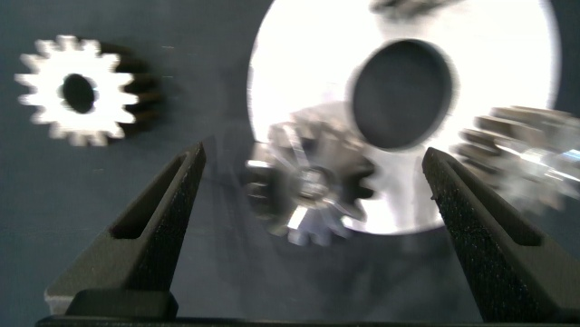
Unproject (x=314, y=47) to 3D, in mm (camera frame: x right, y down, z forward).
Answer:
(11, -51, 130)

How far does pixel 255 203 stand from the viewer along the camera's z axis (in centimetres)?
10.9

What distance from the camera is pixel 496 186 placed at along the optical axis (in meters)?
0.12

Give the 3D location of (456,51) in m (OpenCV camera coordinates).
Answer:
(0.076, -0.051, 0.133)

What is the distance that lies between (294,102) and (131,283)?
0.318 ft

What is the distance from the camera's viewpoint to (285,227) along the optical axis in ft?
0.36

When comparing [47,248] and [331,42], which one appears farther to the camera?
[47,248]

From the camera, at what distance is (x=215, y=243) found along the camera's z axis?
0.524 feet

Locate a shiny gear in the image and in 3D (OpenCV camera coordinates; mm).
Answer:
(308, 196), at (7, 12, 105)

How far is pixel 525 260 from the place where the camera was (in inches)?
2.82

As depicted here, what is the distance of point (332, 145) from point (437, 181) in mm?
46

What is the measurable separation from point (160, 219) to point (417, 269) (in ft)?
0.48

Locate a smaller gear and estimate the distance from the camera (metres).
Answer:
[81,91], 0.118 metres

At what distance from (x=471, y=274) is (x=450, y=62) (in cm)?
9.4

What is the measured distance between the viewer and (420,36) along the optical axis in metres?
0.13

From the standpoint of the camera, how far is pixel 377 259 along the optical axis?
0.545 ft

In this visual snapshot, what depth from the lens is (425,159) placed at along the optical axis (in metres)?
0.12

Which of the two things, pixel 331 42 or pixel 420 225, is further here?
pixel 420 225

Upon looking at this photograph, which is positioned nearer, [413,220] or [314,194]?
[314,194]
